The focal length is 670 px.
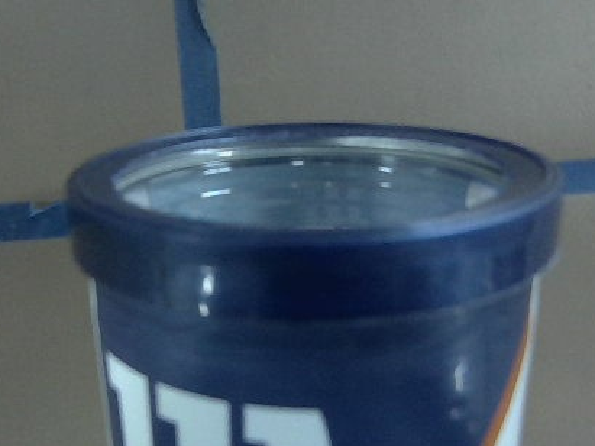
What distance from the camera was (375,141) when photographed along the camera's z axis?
7.05 inches

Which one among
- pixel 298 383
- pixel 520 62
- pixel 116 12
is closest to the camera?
pixel 298 383

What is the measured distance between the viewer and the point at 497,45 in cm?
19.0

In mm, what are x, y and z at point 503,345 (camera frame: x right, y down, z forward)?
(57, 34, 190)

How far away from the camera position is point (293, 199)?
0.583 ft

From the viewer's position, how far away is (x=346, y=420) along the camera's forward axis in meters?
0.135

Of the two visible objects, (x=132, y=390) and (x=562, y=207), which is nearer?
(x=132, y=390)

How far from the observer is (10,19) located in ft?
0.529

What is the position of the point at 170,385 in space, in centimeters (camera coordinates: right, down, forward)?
(-2.7, 3.4, 13.7)

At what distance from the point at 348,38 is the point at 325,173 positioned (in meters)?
0.036

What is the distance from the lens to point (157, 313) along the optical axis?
139mm

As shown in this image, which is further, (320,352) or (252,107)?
(252,107)

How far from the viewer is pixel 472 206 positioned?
0.188 meters

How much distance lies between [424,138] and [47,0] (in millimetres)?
102

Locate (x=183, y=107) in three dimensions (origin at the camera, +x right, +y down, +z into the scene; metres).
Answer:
(-0.029, -0.030, 0.173)

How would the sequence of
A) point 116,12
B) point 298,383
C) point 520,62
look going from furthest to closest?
point 520,62 > point 116,12 > point 298,383

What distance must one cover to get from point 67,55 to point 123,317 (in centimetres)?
6.7

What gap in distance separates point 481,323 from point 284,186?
63 millimetres

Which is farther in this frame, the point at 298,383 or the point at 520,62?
the point at 520,62

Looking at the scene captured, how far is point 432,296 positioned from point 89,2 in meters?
0.109

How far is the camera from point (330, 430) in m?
0.132

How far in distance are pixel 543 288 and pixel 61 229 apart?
13.7 centimetres

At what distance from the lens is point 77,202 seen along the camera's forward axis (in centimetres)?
16.2
